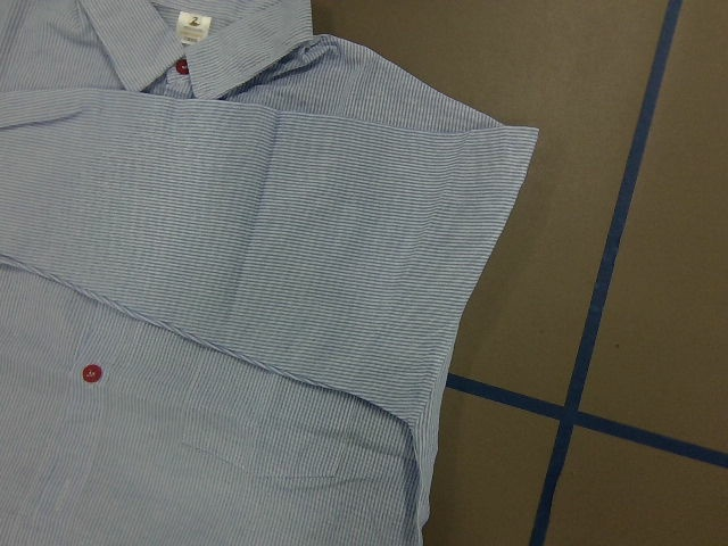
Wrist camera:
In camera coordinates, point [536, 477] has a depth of 37 centimetres.
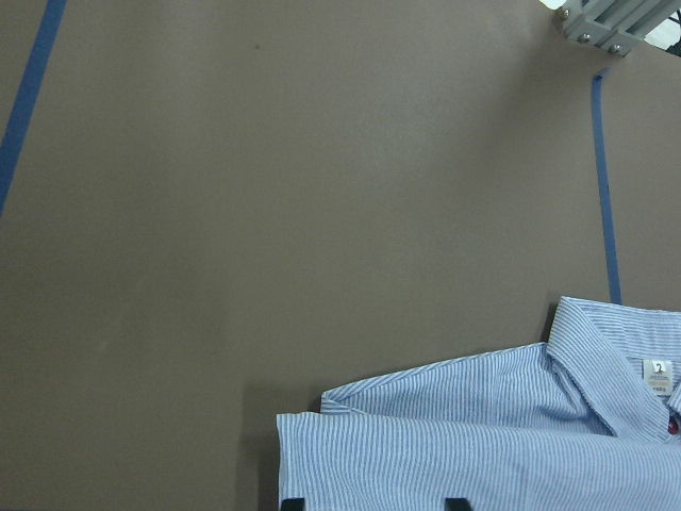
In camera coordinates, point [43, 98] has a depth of 27 centimetres.
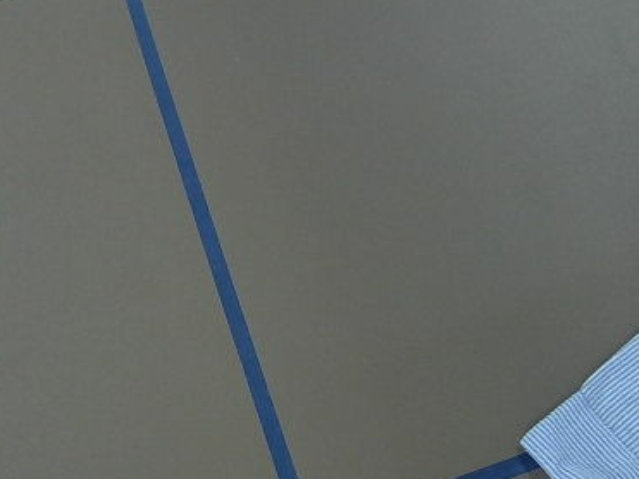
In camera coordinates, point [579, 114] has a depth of 49 centimetres.
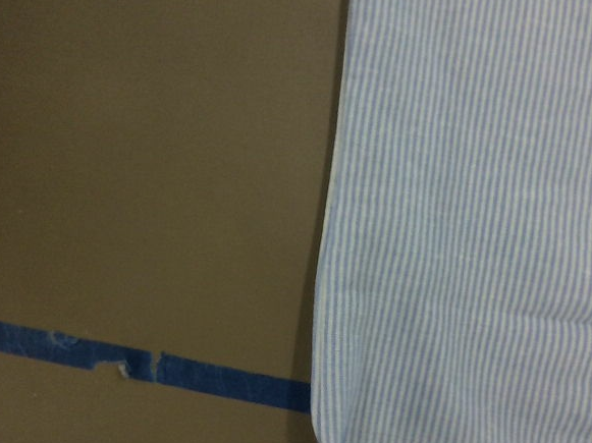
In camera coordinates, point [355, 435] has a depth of 16 centimetres.
